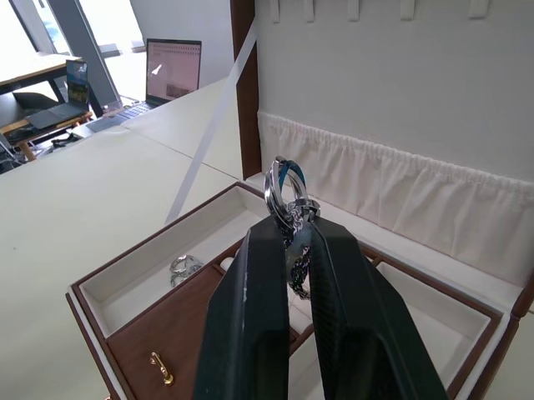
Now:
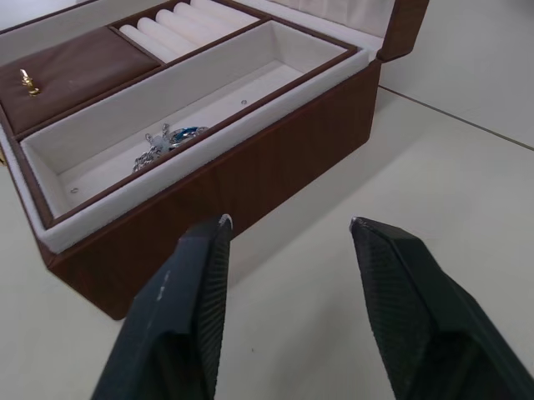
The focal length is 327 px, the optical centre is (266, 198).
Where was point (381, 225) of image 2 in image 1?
on the gripper
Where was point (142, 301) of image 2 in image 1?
on the gripper
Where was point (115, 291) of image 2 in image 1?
out of view
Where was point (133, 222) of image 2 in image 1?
out of view
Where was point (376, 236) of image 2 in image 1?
on the gripper
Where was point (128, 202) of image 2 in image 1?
out of view
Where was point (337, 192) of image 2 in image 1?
out of view
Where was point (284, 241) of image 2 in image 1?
out of view
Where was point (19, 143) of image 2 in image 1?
out of view
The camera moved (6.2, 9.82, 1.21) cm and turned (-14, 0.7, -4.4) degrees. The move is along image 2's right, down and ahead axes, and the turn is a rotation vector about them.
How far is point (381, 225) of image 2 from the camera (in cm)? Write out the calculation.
In image 1: it moves with the camera, so can't triangulate
Estimated depth ~ 9.0 cm
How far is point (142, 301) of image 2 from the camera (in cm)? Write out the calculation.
In image 1: it moves with the camera, so can't triangulate
Estimated depth ~ 6.1 cm
